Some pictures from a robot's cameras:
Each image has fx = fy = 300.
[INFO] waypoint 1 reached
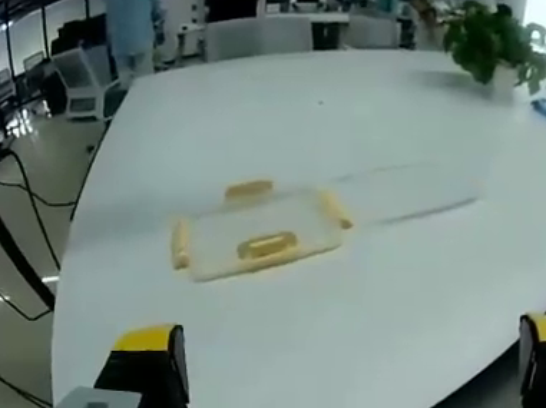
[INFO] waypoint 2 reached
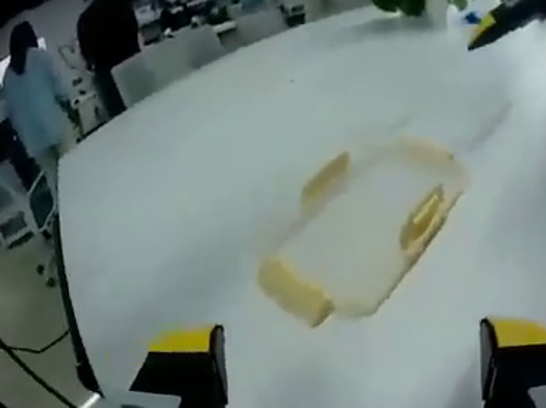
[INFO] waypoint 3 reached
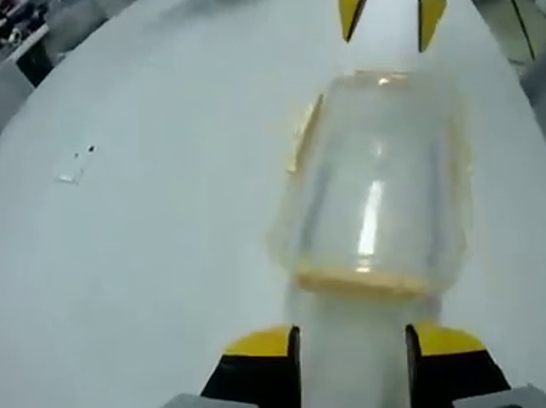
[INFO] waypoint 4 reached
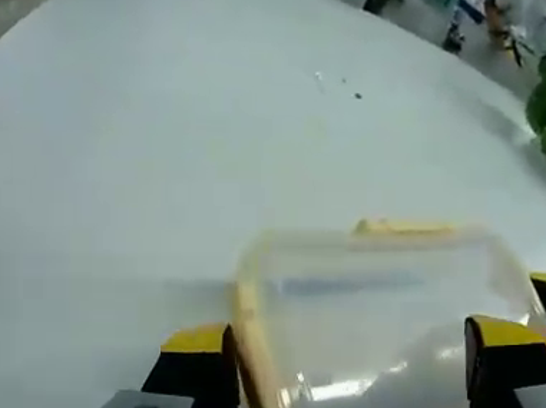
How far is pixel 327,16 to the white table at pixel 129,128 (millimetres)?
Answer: 562 mm
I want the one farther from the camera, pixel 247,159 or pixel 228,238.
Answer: Pixel 247,159
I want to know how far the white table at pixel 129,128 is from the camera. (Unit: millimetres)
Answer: 219 mm
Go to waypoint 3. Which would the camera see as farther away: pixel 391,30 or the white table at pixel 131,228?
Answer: Pixel 391,30
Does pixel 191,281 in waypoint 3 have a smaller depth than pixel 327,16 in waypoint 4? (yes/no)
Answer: Yes
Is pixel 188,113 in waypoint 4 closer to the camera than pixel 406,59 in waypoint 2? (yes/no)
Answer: Yes
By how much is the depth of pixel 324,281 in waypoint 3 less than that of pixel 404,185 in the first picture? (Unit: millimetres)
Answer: 181 mm
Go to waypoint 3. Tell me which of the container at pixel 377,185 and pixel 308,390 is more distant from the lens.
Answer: The container at pixel 377,185
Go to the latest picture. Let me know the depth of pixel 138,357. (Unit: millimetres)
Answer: 132 mm
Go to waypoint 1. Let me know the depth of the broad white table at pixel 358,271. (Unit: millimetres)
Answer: 297 mm
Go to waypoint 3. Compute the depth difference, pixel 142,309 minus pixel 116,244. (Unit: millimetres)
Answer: -44 mm
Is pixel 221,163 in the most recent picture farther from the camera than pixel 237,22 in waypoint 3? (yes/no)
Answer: No
